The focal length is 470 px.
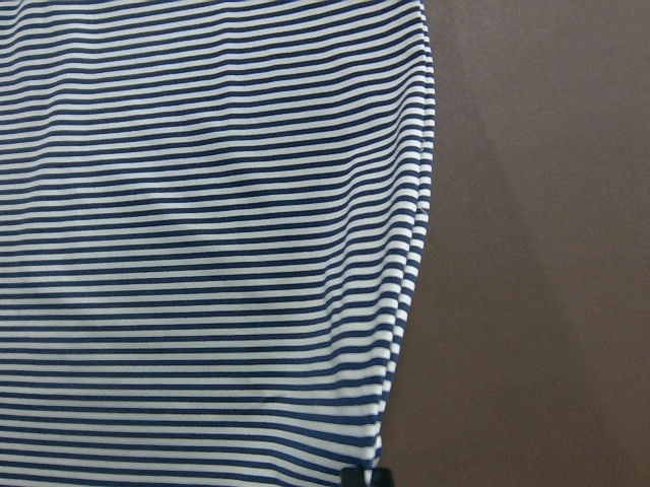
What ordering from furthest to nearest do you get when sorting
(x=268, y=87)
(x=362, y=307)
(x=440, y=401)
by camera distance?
(x=268, y=87) → (x=440, y=401) → (x=362, y=307)

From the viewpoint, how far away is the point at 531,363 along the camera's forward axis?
8.69 inches

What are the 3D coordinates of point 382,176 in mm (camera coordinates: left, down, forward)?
(-27, -32, 226)

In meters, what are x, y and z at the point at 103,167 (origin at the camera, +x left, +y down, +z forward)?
(0.123, -0.041, 0.258)

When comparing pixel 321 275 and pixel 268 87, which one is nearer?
pixel 321 275

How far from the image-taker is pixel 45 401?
240 millimetres

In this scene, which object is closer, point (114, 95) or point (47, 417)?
point (47, 417)

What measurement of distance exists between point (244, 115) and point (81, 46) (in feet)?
0.362

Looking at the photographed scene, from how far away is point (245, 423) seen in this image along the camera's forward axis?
0.708 ft

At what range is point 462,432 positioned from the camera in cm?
22.2

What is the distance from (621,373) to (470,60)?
168mm

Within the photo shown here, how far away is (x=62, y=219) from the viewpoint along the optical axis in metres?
0.258

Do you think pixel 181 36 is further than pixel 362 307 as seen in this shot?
Yes

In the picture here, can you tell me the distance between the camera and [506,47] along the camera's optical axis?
0.239 m

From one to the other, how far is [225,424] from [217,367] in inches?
1.03

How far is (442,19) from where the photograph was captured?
0.246 meters

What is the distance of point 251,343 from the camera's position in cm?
22.5

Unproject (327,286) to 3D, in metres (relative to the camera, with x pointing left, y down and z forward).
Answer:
(-0.001, 0.021, 0.222)

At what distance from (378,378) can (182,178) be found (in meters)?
0.148

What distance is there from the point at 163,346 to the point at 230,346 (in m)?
0.035

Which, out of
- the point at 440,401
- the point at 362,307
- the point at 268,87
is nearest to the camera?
the point at 362,307

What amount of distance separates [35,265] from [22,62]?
0.404 ft

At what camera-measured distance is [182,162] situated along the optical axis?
25.4 centimetres
